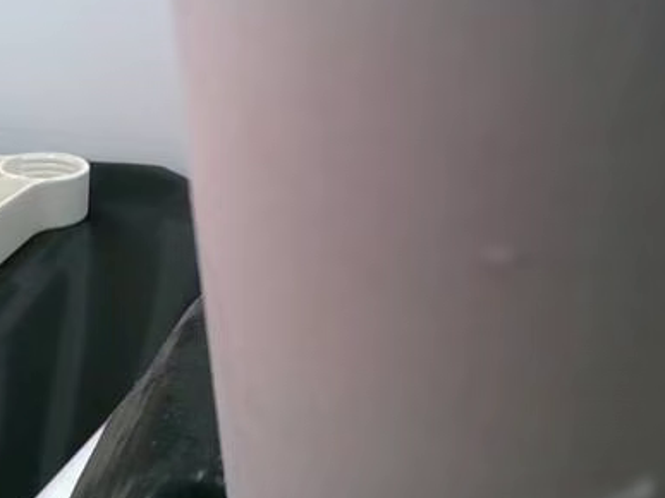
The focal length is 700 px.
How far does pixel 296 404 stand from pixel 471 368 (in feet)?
0.054

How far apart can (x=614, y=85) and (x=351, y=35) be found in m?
0.019

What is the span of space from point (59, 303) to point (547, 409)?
0.412 m

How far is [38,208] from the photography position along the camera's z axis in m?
0.488

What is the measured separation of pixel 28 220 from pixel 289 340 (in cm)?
46.4

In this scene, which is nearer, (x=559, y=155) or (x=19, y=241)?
(x=559, y=155)

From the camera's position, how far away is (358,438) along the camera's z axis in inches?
2.43

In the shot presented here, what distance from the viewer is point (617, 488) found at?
2.40 inches

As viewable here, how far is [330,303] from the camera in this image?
0.190 feet

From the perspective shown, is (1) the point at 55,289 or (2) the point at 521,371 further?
(1) the point at 55,289

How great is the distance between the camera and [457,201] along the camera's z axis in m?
0.051

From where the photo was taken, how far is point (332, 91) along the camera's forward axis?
0.168 feet

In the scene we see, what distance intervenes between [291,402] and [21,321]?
385 millimetres

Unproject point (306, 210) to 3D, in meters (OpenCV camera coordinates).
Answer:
(-0.002, -0.003, 0.056)

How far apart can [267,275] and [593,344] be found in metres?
0.027

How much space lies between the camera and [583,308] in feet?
0.173

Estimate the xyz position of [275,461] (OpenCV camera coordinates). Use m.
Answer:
(-0.005, 0.020, 0.066)

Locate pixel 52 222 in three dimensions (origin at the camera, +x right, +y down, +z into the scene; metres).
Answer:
(-0.197, -0.019, 0.497)

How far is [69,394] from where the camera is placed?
0.363 m

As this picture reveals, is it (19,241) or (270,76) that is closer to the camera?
(270,76)

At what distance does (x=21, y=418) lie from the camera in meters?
0.347
